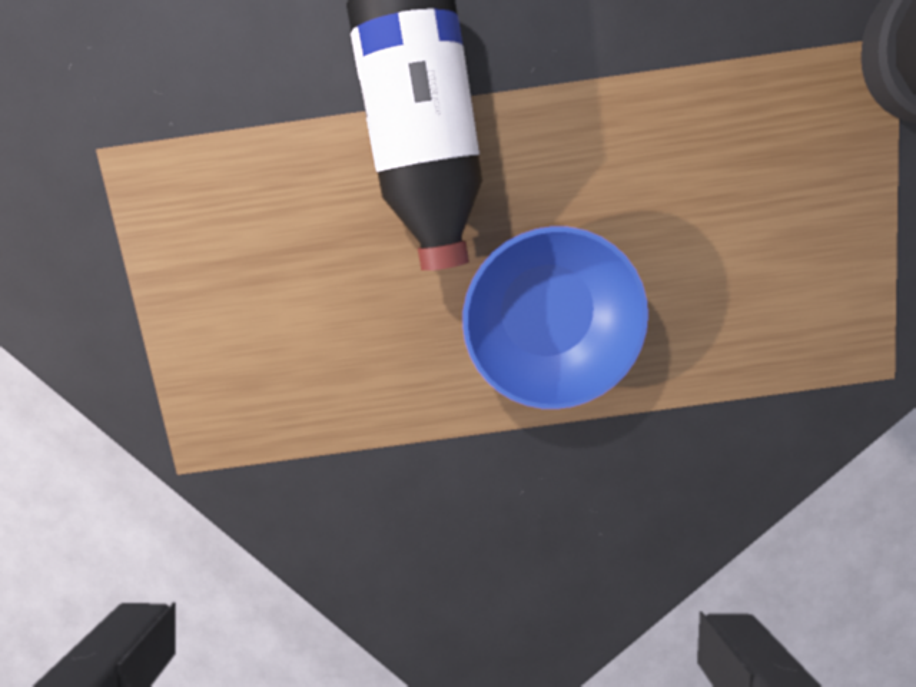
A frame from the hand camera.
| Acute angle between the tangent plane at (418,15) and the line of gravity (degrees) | 73 |
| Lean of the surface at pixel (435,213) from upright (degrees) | 60 |
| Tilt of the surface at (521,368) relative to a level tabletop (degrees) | 42 |
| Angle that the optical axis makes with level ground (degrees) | 77 |
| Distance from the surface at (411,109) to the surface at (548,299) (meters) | 0.153 |
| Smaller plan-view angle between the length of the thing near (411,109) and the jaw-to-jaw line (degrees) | 79 |
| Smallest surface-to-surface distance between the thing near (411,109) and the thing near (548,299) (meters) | 0.007 |
